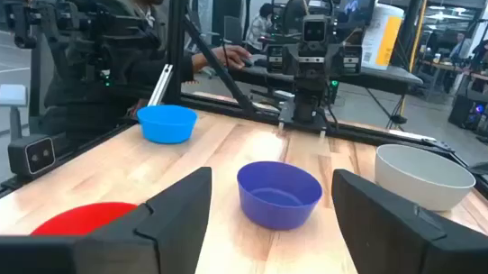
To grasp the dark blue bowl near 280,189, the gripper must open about 11.3 centimetres.
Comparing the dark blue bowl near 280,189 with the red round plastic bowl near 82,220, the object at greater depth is the dark blue bowl.
